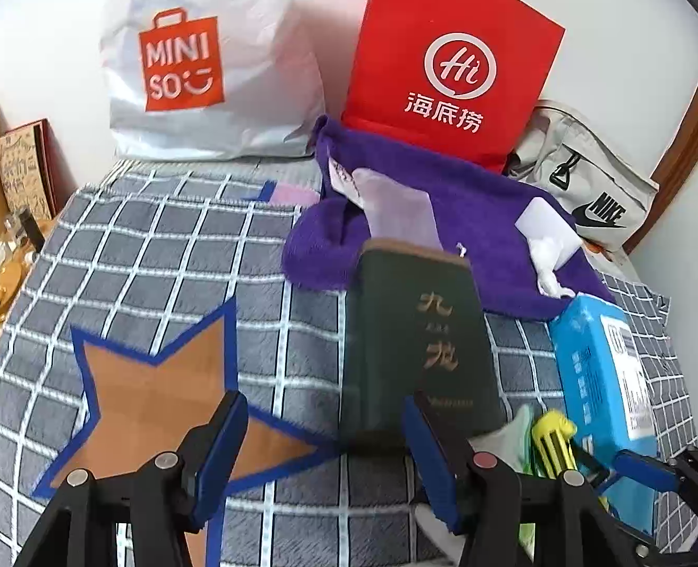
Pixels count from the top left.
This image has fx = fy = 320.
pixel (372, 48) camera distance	280 mm
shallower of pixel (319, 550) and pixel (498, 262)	pixel (319, 550)
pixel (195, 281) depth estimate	222 mm
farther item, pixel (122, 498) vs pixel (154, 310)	pixel (154, 310)
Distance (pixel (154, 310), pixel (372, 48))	331 mm
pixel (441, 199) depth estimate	355 mm
